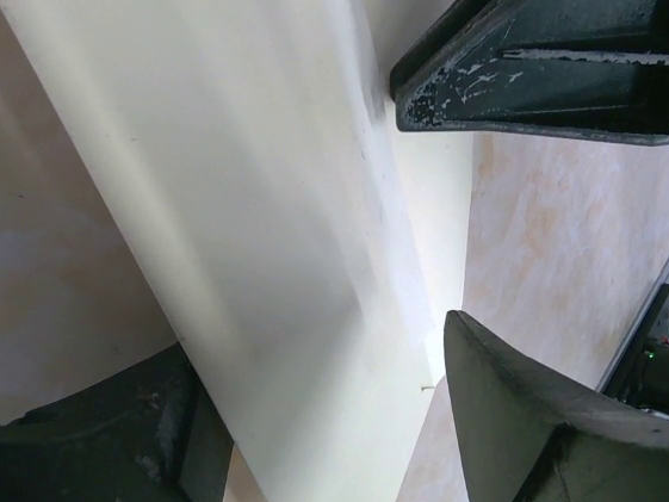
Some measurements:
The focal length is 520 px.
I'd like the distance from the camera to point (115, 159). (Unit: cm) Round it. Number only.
12

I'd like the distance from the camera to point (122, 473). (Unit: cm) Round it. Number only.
7

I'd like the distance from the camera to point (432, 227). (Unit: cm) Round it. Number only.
21

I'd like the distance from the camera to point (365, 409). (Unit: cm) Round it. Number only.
20

